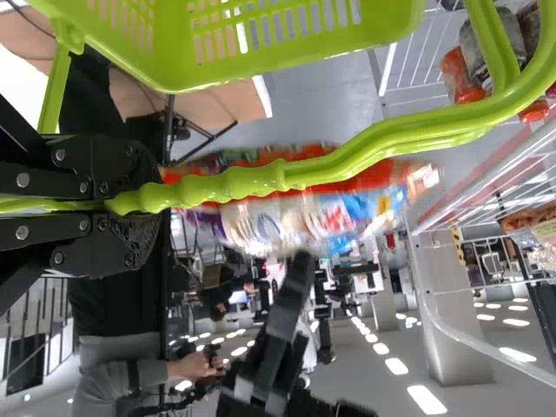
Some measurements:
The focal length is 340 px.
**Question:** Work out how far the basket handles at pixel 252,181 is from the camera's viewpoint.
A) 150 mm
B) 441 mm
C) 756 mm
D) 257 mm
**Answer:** A

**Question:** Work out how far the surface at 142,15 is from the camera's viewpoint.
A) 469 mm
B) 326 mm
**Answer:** B

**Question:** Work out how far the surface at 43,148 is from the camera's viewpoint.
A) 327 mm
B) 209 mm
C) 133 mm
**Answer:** C

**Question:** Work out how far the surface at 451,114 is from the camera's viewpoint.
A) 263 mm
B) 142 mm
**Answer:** B

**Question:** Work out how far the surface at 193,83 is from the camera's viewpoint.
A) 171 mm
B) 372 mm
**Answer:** B

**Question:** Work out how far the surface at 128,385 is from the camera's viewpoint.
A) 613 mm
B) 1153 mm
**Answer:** B

